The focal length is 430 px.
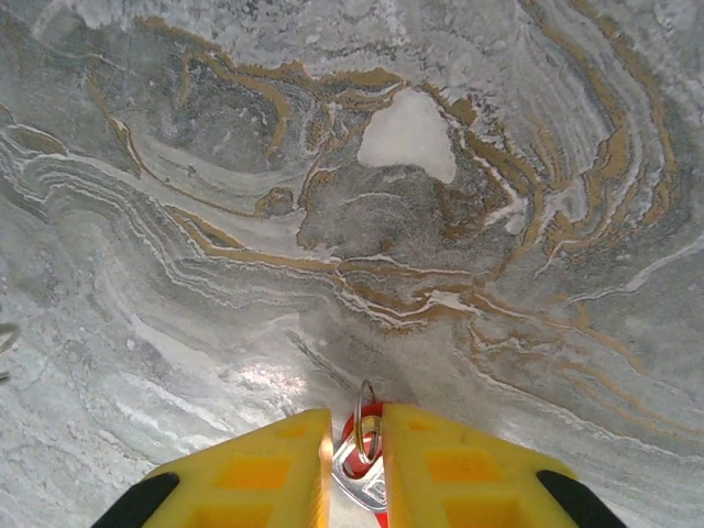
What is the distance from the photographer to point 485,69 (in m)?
0.087

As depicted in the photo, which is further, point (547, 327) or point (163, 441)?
point (163, 441)

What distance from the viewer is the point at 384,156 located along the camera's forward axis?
0.094 metres

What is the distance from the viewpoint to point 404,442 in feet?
0.238

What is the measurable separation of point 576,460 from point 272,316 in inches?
3.12

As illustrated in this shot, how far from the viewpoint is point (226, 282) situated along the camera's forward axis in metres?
0.106

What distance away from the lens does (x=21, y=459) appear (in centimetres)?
12.9

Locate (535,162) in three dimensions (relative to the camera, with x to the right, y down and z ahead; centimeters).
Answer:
(3.8, -2.1, 8.9)

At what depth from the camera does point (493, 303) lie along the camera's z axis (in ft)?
0.313

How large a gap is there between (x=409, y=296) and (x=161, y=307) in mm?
64

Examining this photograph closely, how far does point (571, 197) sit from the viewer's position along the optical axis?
89 millimetres

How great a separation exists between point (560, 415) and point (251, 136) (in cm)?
9.5

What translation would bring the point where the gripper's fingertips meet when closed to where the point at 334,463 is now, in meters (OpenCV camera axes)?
(-0.006, 0.015, 0.015)

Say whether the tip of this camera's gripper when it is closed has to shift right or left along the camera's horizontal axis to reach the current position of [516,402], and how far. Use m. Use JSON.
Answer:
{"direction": "right", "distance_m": 0.037}

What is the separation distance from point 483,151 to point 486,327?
3.9 cm

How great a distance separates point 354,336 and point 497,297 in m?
0.034

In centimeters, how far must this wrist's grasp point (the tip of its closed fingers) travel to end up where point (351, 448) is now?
1.7

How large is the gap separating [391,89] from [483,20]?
0.073 ft

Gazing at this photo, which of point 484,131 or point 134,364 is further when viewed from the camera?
point 134,364

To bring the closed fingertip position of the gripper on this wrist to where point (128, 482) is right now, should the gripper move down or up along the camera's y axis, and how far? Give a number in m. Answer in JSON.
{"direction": "down", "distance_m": 0.028}

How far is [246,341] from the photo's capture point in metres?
0.108

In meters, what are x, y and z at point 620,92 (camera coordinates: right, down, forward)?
(0.053, -0.034, 0.084)

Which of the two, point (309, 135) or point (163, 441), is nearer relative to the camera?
point (309, 135)

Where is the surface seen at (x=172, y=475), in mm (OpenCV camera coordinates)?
(-27, 32, 64)

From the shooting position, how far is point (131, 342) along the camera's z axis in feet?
0.375
